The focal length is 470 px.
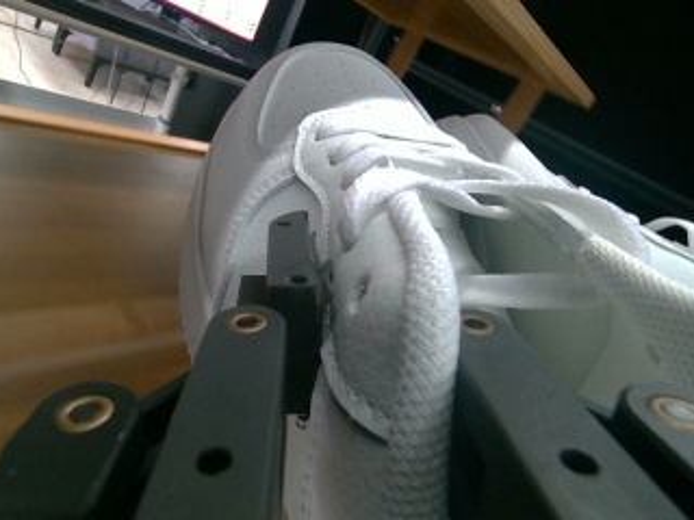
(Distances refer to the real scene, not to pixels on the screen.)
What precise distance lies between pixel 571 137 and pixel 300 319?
1.353 metres

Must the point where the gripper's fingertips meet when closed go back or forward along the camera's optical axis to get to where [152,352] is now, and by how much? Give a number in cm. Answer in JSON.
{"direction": "forward", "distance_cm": 33.0}

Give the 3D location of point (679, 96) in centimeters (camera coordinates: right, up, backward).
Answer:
(77.1, 38.2, -116.7)

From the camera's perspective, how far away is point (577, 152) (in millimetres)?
1248

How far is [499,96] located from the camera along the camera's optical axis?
1.393 meters

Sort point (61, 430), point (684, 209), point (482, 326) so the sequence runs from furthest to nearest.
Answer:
point (684, 209) > point (482, 326) > point (61, 430)

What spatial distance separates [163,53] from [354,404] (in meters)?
1.449

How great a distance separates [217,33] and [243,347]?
6.079 feet

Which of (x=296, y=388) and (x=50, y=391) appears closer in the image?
(x=296, y=388)

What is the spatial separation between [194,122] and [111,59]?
0.668 meters

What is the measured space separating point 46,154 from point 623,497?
0.349 metres

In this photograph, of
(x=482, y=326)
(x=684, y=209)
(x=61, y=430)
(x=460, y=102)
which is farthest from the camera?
(x=460, y=102)

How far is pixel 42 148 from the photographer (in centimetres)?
29.3

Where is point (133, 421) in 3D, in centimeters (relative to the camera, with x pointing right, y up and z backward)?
(-2.7, -2.0, -5.7)

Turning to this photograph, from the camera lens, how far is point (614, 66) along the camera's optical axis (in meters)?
1.213

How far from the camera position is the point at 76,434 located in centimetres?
5.3

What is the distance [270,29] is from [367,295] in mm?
1797

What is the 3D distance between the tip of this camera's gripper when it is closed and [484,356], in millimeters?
49

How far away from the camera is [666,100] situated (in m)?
1.176

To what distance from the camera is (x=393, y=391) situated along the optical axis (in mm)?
76

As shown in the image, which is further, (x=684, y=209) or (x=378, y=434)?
(x=684, y=209)

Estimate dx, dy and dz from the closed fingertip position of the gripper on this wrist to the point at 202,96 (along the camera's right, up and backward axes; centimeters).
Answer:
(-60.5, 68.6, -182.6)

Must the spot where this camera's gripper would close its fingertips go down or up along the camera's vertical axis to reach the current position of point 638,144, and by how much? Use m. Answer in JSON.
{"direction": "up", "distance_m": 0.276}

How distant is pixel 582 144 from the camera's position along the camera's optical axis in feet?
4.108

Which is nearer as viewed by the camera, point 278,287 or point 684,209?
point 278,287

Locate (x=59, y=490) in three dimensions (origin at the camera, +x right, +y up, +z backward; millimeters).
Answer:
(-30, -24, -47)

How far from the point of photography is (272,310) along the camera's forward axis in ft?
0.253
